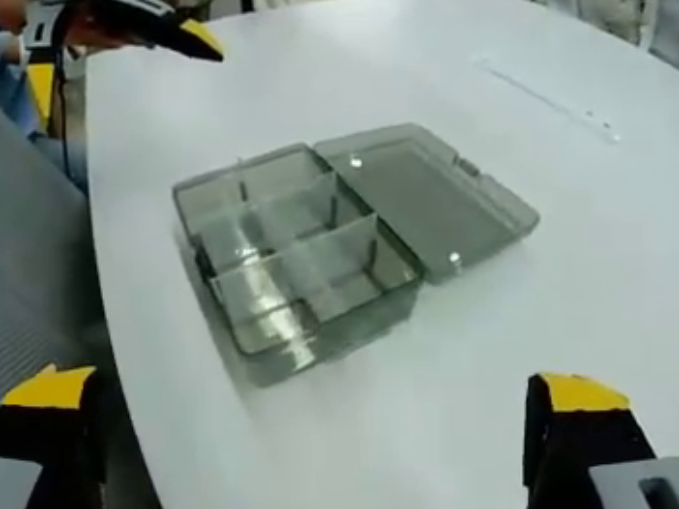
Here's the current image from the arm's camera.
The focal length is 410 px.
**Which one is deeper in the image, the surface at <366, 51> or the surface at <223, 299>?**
the surface at <366, 51>

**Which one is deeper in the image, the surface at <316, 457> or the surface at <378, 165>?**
the surface at <378, 165>

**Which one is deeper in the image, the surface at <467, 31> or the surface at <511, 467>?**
the surface at <467, 31>

